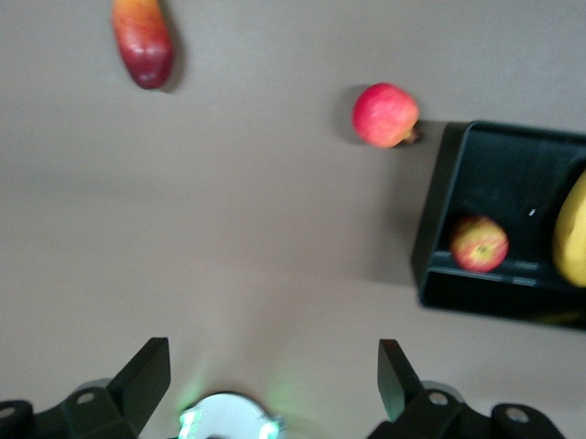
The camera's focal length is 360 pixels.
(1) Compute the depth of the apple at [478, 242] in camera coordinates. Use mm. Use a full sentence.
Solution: Seen from the camera, the apple at [478, 242] lies at a depth of 458 millimetres.
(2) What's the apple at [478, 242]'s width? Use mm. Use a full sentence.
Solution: In reality, the apple at [478, 242] is 73 millimetres wide.
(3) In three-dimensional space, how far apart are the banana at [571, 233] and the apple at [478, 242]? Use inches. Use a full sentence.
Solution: From the banana at [571, 233] to the apple at [478, 242] it is 5.2 inches.
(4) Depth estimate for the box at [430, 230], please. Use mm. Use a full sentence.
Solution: The distance from the camera to the box at [430, 230] is 454 millimetres.
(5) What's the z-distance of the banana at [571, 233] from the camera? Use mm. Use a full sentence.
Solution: From the lens, the banana at [571, 233] is about 469 millimetres away.
